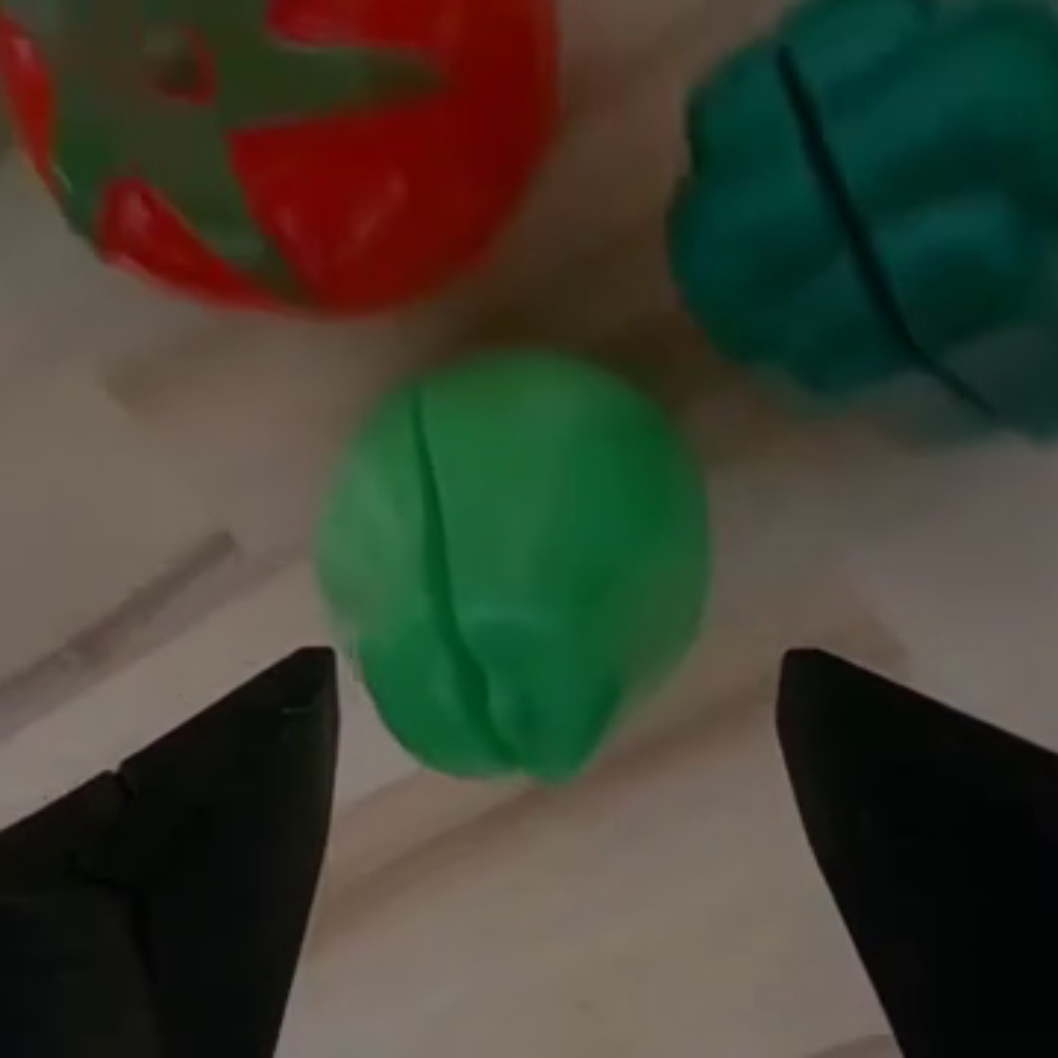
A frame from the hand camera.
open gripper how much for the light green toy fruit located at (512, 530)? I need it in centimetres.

About 4.5 centimetres.

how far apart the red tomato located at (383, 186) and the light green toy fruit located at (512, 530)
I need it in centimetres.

About 3.5 centimetres.

